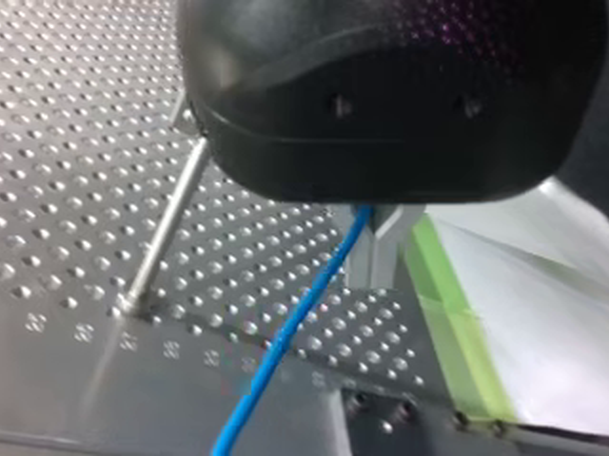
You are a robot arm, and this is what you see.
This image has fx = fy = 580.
> From where the camera is, is the point at column 455, row 257 the more distant one compared to the point at column 176, row 403?
Yep.
> I want to know how far the point at column 0, row 348 is from the camera. Roughly is fine.
241 mm.
> Could you check which is nearer to the camera, the point at column 240, row 379 or the point at column 198, row 204?
The point at column 240, row 379.
> the point at column 160, row 293 further than 120 mm from cam
Yep.
> Quick one: depth of the point at column 560, row 339? Roughly is fine.
470 mm.
